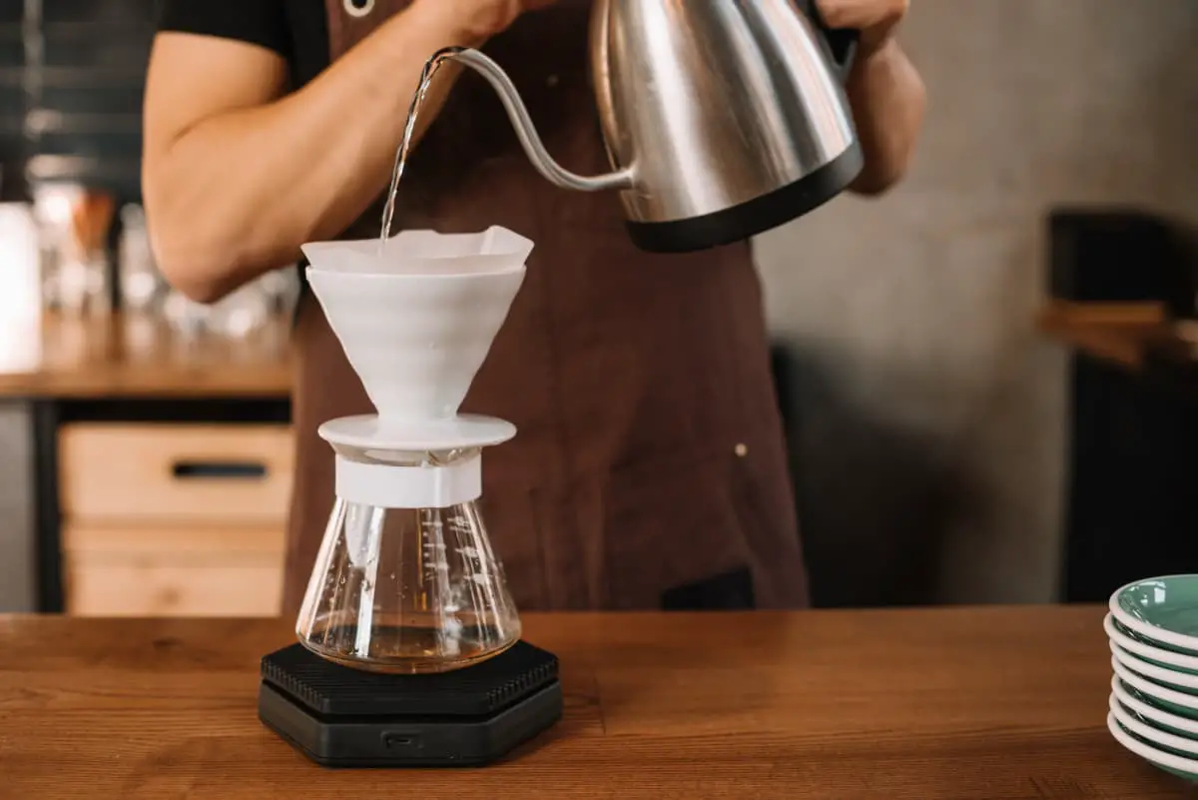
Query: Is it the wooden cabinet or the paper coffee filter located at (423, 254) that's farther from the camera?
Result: The farther one is the wooden cabinet.
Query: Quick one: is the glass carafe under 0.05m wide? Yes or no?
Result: No.
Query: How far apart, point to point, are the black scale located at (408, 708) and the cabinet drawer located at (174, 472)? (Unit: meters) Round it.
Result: I'd say 1.5m.
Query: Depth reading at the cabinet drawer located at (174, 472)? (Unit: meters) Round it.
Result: It's 2.6m away.
